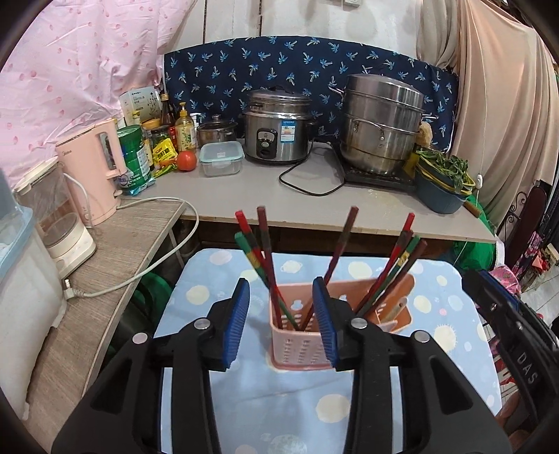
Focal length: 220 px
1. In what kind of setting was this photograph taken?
A home kitchen.
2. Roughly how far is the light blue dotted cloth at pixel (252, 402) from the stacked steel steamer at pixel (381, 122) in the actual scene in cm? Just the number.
72.2
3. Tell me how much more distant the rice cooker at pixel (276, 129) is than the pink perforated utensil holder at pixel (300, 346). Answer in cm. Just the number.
43.9
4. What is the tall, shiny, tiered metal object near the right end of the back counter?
It is a stacked steamer pot.
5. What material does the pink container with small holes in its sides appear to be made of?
It appears to be made of plastic.
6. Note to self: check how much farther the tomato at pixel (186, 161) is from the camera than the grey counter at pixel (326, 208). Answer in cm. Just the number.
12.1
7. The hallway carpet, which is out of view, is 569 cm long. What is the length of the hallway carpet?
569 cm.
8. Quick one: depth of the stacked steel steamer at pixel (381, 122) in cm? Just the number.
53.3
